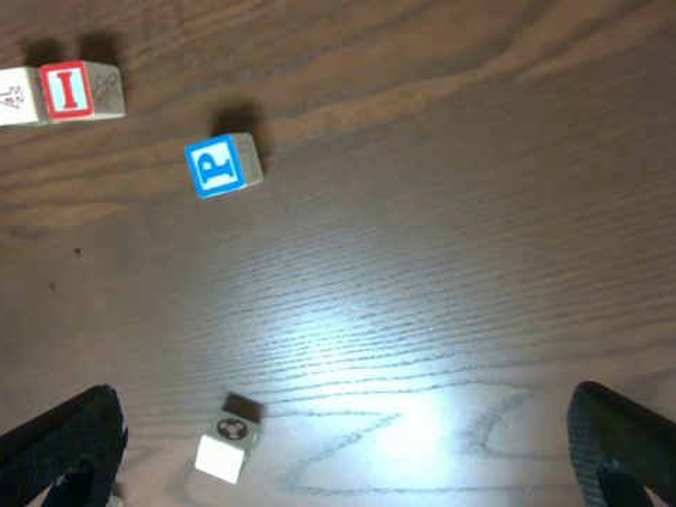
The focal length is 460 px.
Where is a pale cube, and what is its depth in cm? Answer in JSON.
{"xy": [11, 83], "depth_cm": 26.1}
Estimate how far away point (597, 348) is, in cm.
26.6
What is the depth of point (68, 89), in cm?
25.5
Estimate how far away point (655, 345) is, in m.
0.259
